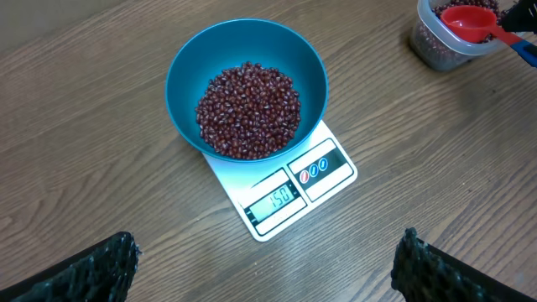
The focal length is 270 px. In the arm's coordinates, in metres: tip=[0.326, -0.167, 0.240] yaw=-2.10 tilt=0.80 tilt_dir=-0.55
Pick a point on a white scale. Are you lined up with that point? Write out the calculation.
White scale: at (323, 168)
Spot straight below the gripper: (265, 249)
Error right in the picture ≈ 0.071 m
Error up in the picture ≈ 0.096 m
Picture right, in the arm's axes = (cos(yaw), sin(yaw)) = (cos(-2.10), sin(-2.10)) = (-0.505, -0.863)
Picture up, in the arm's axes = (-sin(yaw), cos(yaw)) = (0.863, -0.505)
Move = error right × picture right + error up × picture up = 0.071 × (-0.505, -0.863) + 0.096 × (0.863, -0.505) = (0.047, -0.110) m
New position = tip + move = (0.326, -0.167) + (0.047, -0.110) = (0.373, -0.277) m
Length of the move = √(0.047² + (-0.110)²) = 0.120 m
Lined up (within 0.02 m)? 0.120 ≥ 0.02, so no
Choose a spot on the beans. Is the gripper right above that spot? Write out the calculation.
Beans: at (248, 109)
Spot straight below the gripper: (265, 249)
Error right in the picture ≈ -0.021 m
Error up in the picture ≈ 0.155 m
Picture right, in the arm's axes = (cos(yaw), sin(yaw)) = (cos(-2.10), sin(-2.10)) = (-0.505, -0.863)
Picture up, in the arm's axes = (-sin(yaw), cos(yaw)) = (0.863, -0.505)
Move = error right × picture right + error up × picture up = -0.021 × (-0.505, -0.863) + 0.155 × (0.863, -0.505) = (0.144, -0.060) m
New position = tip + move = (0.326, -0.167) + (0.144, -0.060) = (0.470, -0.227) m
Length of the move = √(0.144² + (-0.060)²) = 0.156 m
Lined up (within 0.02 m)? 0.156 ≥ 0.02, so no
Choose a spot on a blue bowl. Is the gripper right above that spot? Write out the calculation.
Blue bowl: at (189, 75)
Spot straight below the gripper: (265, 249)
Error right in the picture ≈ -0.090 m
Error up in the picture ≈ 0.188 m
Picture right, in the arm's axes = (cos(yaw), sin(yaw)) = (cos(-2.10), sin(-2.10)) = (-0.505, -0.863)
Picture up, in the arm's axes = (-sin(yaw), cos(yaw)) = (0.863, -0.505)
Move = error right × picture right + error up × picture up = -0.090 × (-0.505, -0.863) + 0.188 × (0.863, -0.505) = (0.208, -0.017) m
New position = tip + move = (0.326, -0.167) + (0.208, -0.017) = (0.534, -0.184) m
Length of the move = √(0.208² + (-0.017)²) = 0.209 m
Lined up (within 0.02 m)? 0.209 ≥ 0.02, so no
